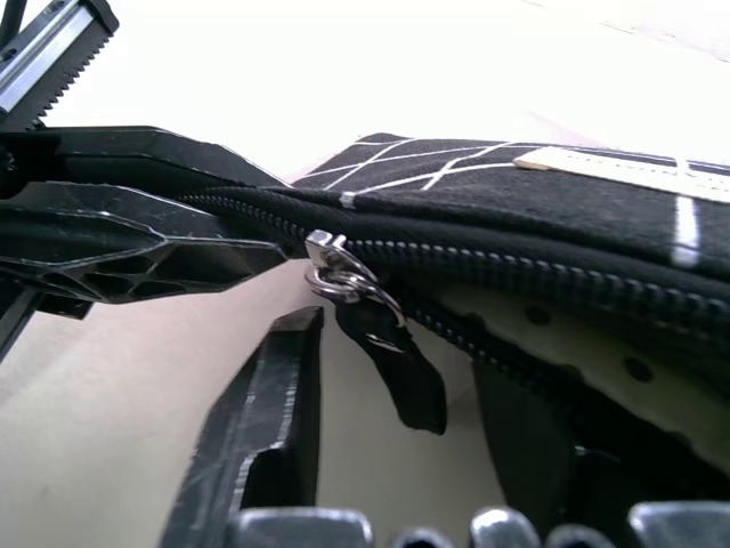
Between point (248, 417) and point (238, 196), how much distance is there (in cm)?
3.7

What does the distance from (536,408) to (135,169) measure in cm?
8.5

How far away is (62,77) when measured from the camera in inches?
4.13

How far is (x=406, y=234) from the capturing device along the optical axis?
0.205ft

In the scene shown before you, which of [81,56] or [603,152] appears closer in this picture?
[603,152]

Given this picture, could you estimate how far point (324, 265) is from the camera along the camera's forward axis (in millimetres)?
72

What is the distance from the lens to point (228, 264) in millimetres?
82

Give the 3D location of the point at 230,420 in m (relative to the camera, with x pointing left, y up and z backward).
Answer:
(0.018, -0.020, -0.062)

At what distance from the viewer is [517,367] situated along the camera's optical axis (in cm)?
6.5

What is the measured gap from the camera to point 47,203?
0.082 metres

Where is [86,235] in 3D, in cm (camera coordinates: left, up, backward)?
(5.1, 0.7, -8.3)

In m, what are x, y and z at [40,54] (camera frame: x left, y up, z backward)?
(0.072, 0.049, -0.100)

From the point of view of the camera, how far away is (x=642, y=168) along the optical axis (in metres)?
0.070

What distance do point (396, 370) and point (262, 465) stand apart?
4.0cm

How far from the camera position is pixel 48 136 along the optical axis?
9.2cm

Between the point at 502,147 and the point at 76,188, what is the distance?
0.259 feet

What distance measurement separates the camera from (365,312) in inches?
3.20

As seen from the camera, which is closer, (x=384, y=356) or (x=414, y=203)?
(x=414, y=203)

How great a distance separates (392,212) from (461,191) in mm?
10
